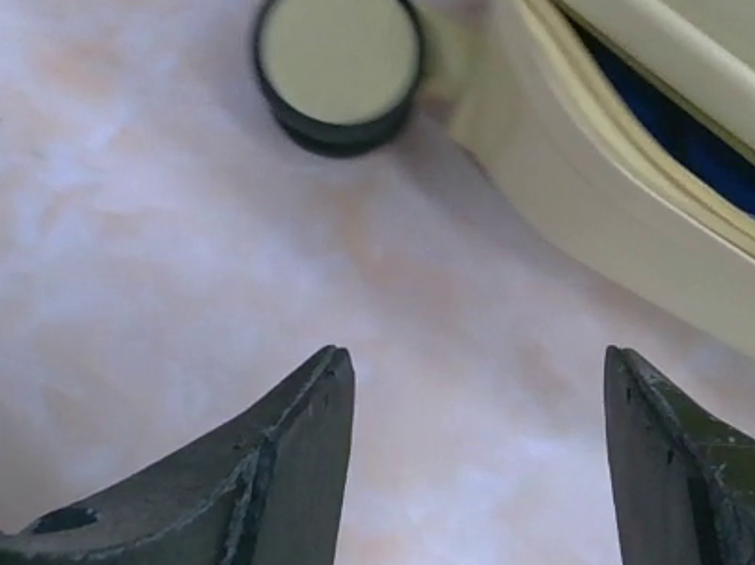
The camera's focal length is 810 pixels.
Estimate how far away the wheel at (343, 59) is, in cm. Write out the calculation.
Real size ≈ 5.1 cm
Opposite edges: (254, 59), (424, 59)
Apparent size = 424 - 254 = 170 px
Depth = focal length · real size / apparent size = 810 · 5.1 / 170 = 24.3 cm
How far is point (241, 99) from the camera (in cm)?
28.7
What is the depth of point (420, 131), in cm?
30.4
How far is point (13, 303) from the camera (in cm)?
25.0
